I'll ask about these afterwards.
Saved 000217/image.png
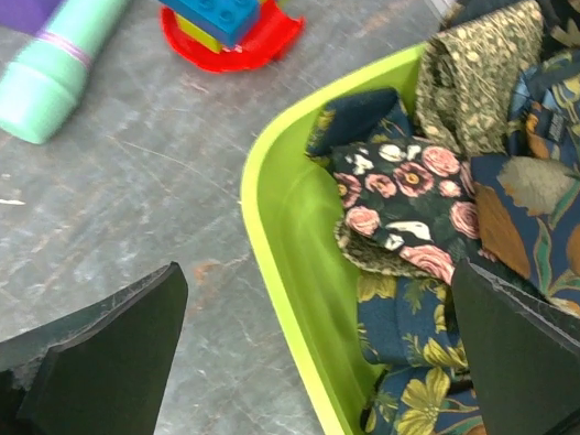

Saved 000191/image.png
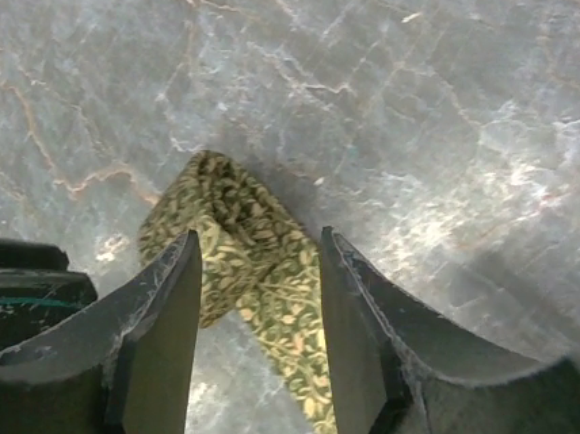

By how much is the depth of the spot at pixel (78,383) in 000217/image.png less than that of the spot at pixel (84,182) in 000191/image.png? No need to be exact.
9 inches
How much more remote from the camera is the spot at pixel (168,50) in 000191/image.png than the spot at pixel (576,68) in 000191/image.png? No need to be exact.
4 inches
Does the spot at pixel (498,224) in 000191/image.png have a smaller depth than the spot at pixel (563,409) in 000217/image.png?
no
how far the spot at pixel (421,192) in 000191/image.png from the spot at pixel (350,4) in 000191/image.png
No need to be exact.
3 inches
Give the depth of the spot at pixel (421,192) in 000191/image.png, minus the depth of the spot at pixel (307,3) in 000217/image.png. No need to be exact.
-7 inches
